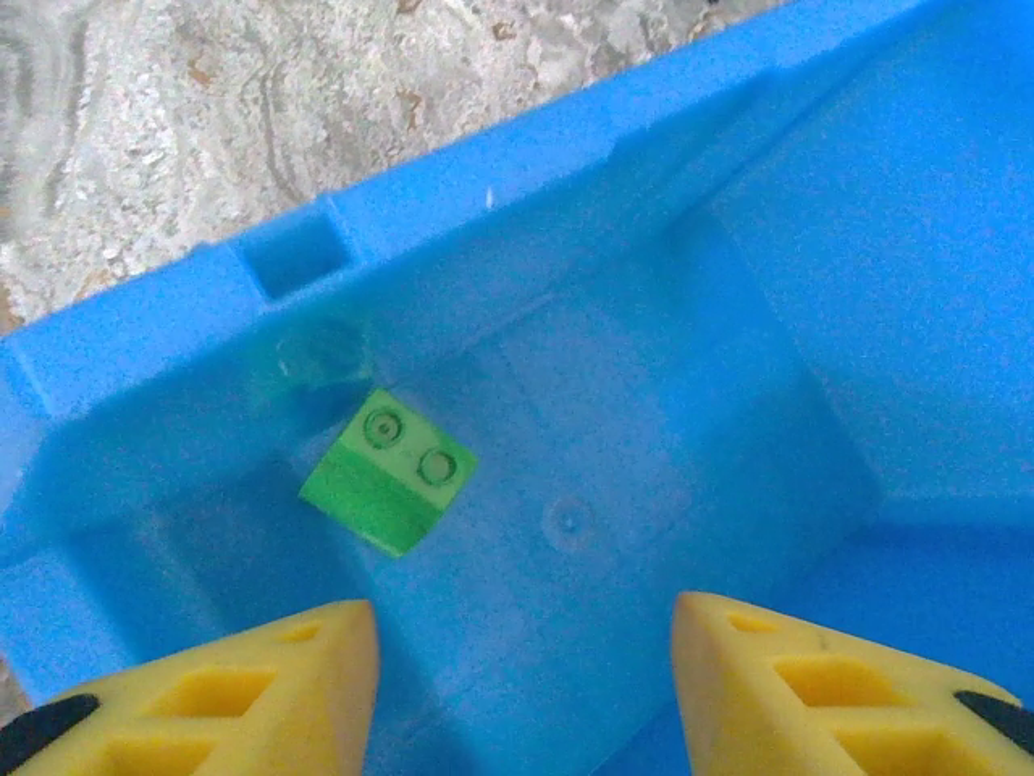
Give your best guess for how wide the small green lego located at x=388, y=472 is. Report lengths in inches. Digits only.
1.2
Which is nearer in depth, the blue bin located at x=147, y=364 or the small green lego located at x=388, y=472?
blue bin
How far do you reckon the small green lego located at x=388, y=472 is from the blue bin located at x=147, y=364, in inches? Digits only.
3.5
